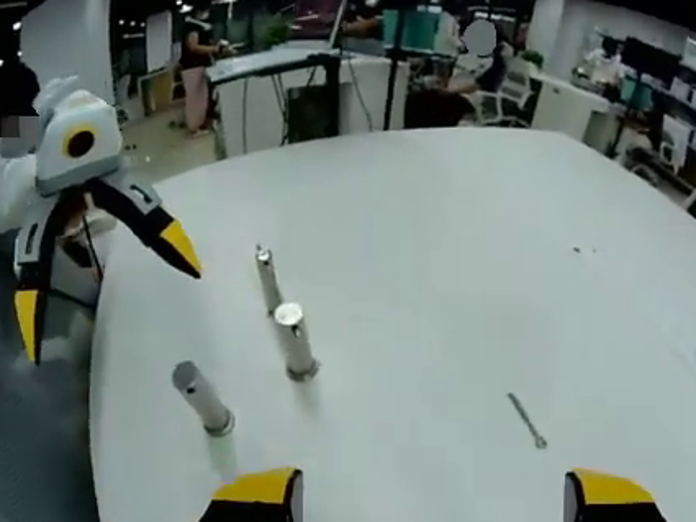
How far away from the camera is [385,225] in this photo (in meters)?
0.424

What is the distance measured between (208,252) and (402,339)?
9.83 inches

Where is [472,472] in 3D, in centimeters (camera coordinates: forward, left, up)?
(19.0, -8.0, -14.0)

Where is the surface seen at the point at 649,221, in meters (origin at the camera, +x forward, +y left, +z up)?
(0.496, -0.577, 0.110)

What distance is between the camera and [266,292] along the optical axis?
29.4 centimetres

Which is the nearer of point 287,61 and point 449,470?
point 449,470

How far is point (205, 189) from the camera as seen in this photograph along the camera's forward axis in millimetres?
530

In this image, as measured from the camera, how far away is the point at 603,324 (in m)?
0.290

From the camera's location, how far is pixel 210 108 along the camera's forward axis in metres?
3.430

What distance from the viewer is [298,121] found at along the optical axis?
210.7 centimetres

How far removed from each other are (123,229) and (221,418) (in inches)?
15.41

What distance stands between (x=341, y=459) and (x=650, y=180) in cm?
439.9

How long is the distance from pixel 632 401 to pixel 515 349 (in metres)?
0.129

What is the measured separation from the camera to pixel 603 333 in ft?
0.923

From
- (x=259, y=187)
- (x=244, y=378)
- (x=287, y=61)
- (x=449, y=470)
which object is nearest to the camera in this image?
(x=449, y=470)

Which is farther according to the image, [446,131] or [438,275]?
[446,131]

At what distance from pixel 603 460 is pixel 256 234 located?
0.425 m

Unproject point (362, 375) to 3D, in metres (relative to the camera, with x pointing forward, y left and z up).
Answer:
(0.258, -0.010, -0.088)

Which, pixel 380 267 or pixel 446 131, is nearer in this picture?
pixel 380 267

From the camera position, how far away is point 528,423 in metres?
0.215

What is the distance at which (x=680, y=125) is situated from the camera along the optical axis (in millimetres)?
2637

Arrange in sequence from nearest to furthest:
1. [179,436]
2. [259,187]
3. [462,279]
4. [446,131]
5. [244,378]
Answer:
[179,436], [244,378], [462,279], [259,187], [446,131]

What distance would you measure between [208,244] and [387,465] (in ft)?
1.062
